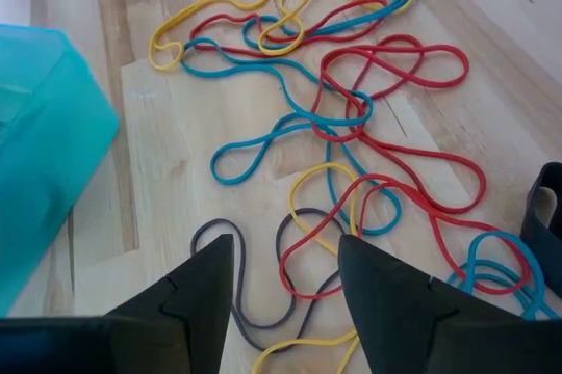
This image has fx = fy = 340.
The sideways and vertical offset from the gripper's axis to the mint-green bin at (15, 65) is 7 inches to the left and 2 inches up.
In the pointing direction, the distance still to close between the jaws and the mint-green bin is 6 inches.
